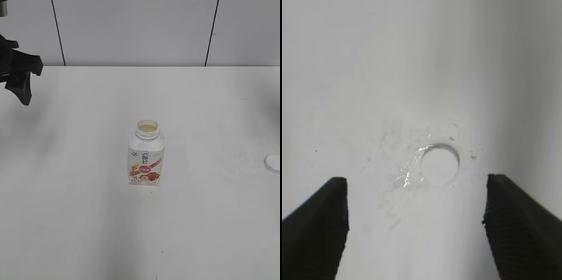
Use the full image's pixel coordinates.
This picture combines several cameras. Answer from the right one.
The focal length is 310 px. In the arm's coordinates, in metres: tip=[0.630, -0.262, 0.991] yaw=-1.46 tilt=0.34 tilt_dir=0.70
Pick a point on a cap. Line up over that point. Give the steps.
Cap: at (440, 165)
Where the gripper would land: (451, 130)
Offset right in the image ≈ -0.011 m
Offset up in the image ≈ -0.035 m
Image right, in the arm's axes = (cos(yaw), sin(yaw)) = (cos(-1.46), sin(-1.46)) = (0.111, -0.994)
Image up, in the arm's axes = (-sin(yaw), cos(yaw)) = (0.994, 0.111)
Move = offset right × image right + offset up × image up = -0.011 × (0.111, -0.994) + (-0.035) × (0.994, 0.111) = (-0.036, 0.007) m
Target = tip + move = (0.630, -0.262) + (-0.036, 0.007) = (0.594, -0.255) m
Distance to move = √((-0.036)² + 0.007²) = 0.037 m
Lined up already (within 0.02 m)? 0.037 ≥ 0.02, so no
